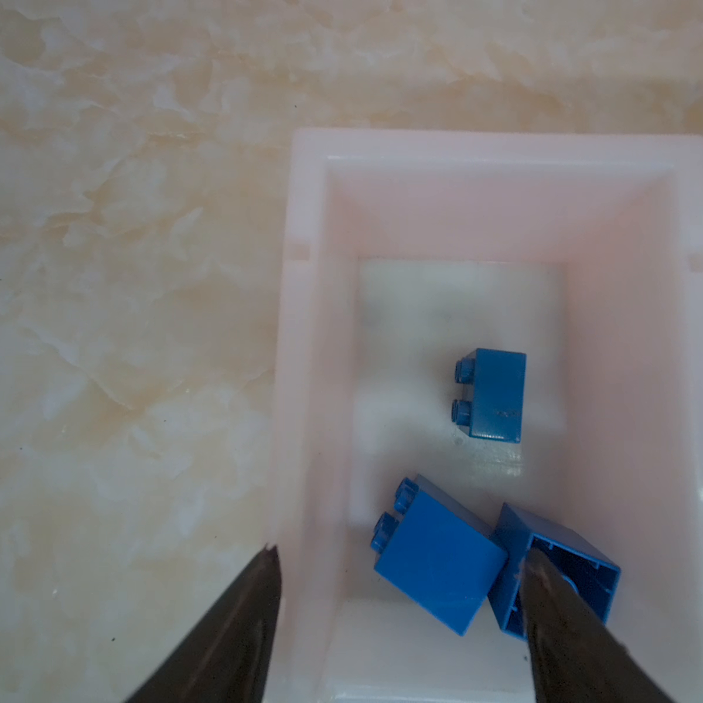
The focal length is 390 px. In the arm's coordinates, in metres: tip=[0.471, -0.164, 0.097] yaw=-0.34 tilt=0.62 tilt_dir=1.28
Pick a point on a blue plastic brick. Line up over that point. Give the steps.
Blue plastic brick: pixel (441, 560)
Going straight down, the gripper lands at: (400, 513)
Offset right in the image ~ 0.015 m
Offset up in the image ~ -0.015 m
Image right, in the arm's axes = (cos(yaw), sin(yaw)) = (cos(-0.34), sin(-0.34)) = (0.943, -0.333)
Image up, in the arm's axes = (-sin(yaw), cos(yaw)) = (0.333, 0.943)
Move = offset right * image right + offset up * image up = 0.015 * (0.943, -0.333) + (-0.015) * (0.333, 0.943) = (0.009, -0.019) m
Goal = tip + move = (0.471, -0.164) + (0.009, -0.019) = (0.480, -0.183) m
Distance to move = sqrt(0.009**2 + (-0.019)**2) = 0.021 m
Lined up before moving (within 0.02 m)? 0.021 >= 0.02, so no
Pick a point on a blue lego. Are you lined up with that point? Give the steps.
Blue lego: pixel (488, 372)
Going straight down, the gripper lands at: (400, 513)
Offset right in the image ~ 0.034 m
Offset up in the image ~ 0.049 m
Image right, in the arm's axes = (cos(yaw), sin(yaw)) = (cos(-0.34), sin(-0.34)) = (0.943, -0.333)
Image up, in the arm's axes = (-sin(yaw), cos(yaw)) = (0.333, 0.943)
Move = offset right * image right + offset up * image up = 0.034 * (0.943, -0.333) + 0.049 * (0.333, 0.943) = (0.048, 0.035) m
Goal = tip + move = (0.471, -0.164) + (0.048, 0.035) = (0.519, -0.129) m
Distance to move = sqrt(0.048**2 + 0.035**2) = 0.059 m
Lined up (within 0.02 m)? 0.059 >= 0.02, so no
